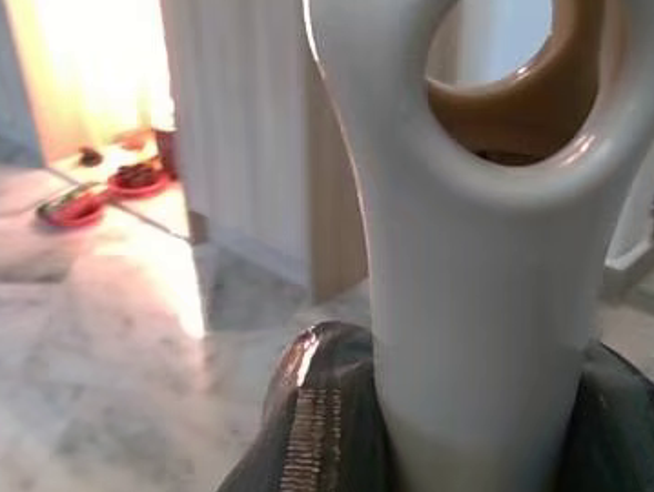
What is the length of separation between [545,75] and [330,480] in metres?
0.042

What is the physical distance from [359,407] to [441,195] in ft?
0.080

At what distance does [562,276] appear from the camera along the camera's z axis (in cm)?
6.1

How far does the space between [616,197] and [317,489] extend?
3.5 cm

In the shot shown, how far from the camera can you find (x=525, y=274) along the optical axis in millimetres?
60

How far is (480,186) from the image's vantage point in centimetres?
5.7

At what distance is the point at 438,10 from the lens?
5.7 centimetres

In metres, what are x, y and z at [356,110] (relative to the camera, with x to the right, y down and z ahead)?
(0.002, -0.011, 0.060)

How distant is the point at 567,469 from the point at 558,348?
1.6cm

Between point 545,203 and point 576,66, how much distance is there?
18mm

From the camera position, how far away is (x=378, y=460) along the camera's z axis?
68 millimetres

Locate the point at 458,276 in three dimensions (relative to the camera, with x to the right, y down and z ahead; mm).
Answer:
(11, 2, 60)

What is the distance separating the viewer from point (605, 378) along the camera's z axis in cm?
7.2

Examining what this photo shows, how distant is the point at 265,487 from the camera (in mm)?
63

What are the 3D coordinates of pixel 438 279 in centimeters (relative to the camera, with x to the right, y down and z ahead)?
(0.9, 0.3, 6.1)

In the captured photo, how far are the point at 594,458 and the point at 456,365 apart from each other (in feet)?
0.053

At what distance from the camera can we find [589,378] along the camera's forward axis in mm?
72

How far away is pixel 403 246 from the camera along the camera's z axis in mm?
62
